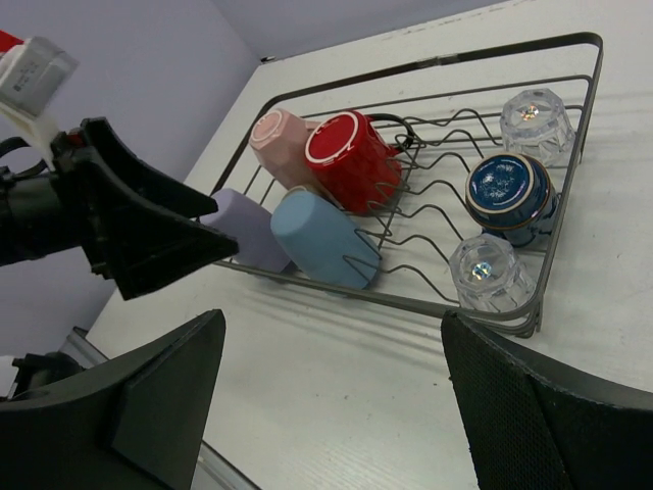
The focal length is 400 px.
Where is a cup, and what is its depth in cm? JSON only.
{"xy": [324, 244], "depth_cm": 37.1}
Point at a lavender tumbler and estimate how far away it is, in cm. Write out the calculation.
Location: (239, 218)
Edge pixels: (214, 194), (282, 269)
Apparent span = sqrt((282 - 214)**2 + (269 - 194)**2) = 101 px
True span ~ 12.0 cm
Distance = focal length * true span / apparent span = 400 * 12.0 / 101 = 47.5 cm
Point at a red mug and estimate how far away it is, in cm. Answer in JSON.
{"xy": [348, 155], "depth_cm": 40.9}
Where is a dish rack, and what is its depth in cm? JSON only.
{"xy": [418, 229], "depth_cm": 44.4}
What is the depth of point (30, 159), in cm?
67.8
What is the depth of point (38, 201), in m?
0.255
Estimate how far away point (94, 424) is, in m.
0.068
